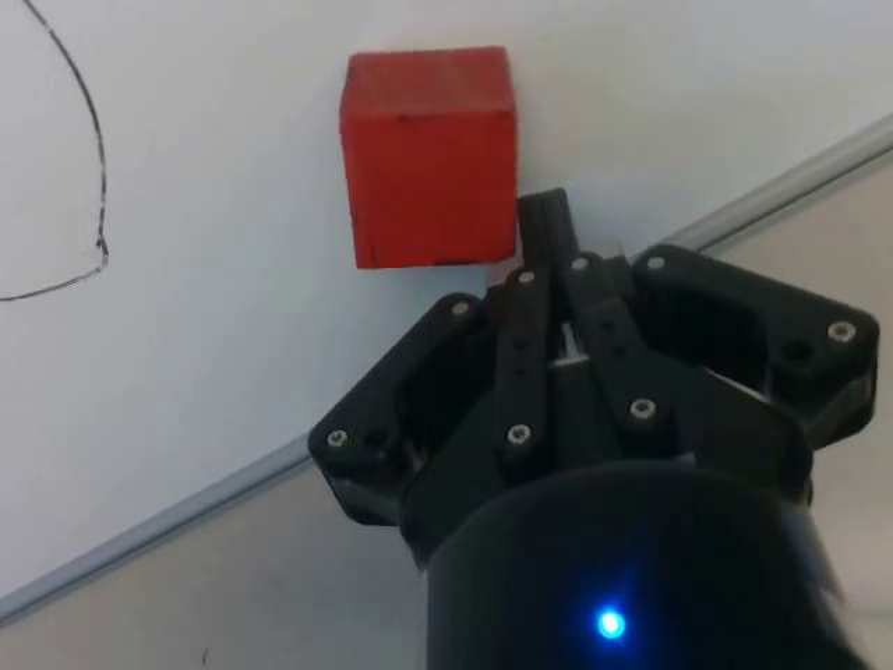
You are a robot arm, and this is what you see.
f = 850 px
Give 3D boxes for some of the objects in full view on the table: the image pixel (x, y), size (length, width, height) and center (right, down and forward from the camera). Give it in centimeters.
red cube: [429, 138], [4.6, 4.4, 5.8], [-0.5, -5.6, 25.5] cm

